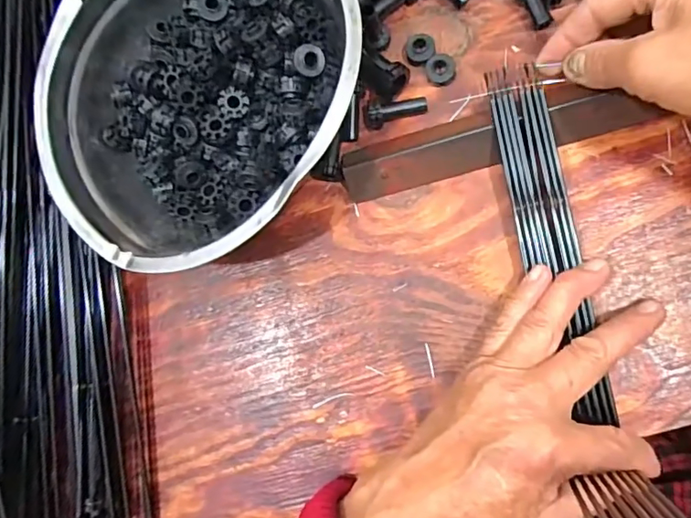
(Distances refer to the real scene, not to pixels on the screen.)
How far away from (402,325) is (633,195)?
0.158 meters

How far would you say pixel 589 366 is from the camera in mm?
257

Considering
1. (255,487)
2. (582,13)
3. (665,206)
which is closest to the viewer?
(582,13)

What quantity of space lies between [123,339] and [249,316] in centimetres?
8.3

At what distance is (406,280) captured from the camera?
31.5 centimetres

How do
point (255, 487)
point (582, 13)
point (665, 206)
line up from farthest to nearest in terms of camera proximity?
point (255, 487)
point (665, 206)
point (582, 13)

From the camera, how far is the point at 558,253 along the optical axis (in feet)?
0.934

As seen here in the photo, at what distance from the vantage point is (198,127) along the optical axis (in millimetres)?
316

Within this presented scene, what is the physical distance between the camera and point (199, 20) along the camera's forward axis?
32.5cm

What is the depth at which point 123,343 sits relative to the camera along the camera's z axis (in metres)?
0.342

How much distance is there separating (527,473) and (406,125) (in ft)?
0.680

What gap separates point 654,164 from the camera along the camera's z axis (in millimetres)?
291

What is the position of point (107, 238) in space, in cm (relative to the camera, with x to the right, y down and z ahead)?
(-13.6, -1.2, 30.3)

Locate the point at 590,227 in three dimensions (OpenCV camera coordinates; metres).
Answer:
(0.146, -0.019, 0.297)

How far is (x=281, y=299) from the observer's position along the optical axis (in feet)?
1.092

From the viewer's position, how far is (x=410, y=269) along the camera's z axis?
1.036 ft

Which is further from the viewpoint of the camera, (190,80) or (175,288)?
(175,288)

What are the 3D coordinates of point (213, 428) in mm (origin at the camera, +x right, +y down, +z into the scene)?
(-82, 106, 335)

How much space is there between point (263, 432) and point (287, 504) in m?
0.045

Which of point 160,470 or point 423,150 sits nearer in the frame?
point 423,150

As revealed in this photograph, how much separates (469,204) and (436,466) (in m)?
0.150

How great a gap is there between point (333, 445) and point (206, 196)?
0.571 feet
